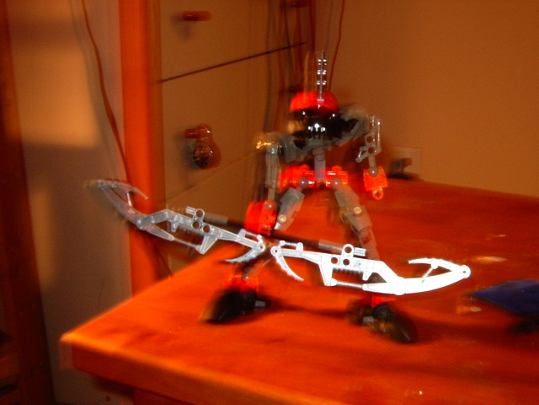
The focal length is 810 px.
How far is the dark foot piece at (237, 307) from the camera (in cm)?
61.5
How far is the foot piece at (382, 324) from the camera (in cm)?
59.1
